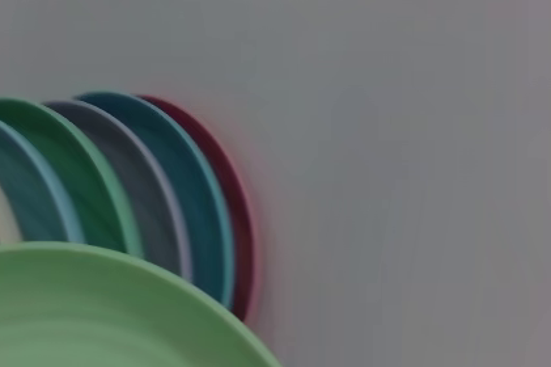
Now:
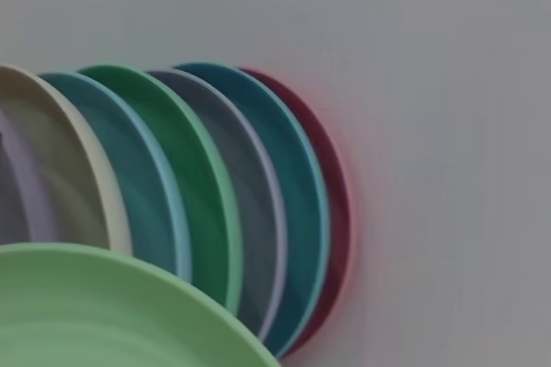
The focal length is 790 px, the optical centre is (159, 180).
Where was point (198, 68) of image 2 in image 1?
[93, 97]
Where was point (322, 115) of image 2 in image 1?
[218, 132]
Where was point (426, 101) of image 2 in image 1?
[311, 113]
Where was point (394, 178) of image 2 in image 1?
[289, 189]
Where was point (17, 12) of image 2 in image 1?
out of view
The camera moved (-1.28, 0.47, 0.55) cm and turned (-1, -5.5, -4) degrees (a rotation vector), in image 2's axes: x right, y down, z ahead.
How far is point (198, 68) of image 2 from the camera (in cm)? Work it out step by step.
Same point in image 1: (93, 97)
Lens distortion: small
With the camera's turn undone = (93, 97) rotated by (1, 5.5, 4) degrees = (175, 82)
Shift in x = 175 − 198 = -23 px
Pixels from centre = 175 − 159 = 16 px
Depth = (focal length × move right − pixels from centre × move ahead) ÷ shift = (790 × (-1.28) − 16 × 0.55) ÷ (-23) = (-1011.2 − 8.8) ÷ (-23) = -1020 ÷ (-23) = 44.3 cm
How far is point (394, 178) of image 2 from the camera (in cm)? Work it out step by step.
Same point in image 1: (289, 189)
Lens distortion: small
With the camera's turn undone = (289, 189) rotated by (1, 5.5, 4) degrees = (368, 187)
Shift in x = 368 − 394 = -26 px
Pixels from centre = 368 − 159 = 209 px
Depth = (focal length × move right − pixels from centre × move ahead) ÷ shift = (790 × (-1.28) − 209 × 0.55) ÷ (-26) = (-1011.2 − 114.95) ÷ (-26) = -1126.15 ÷ (-26) = 43.3 cm
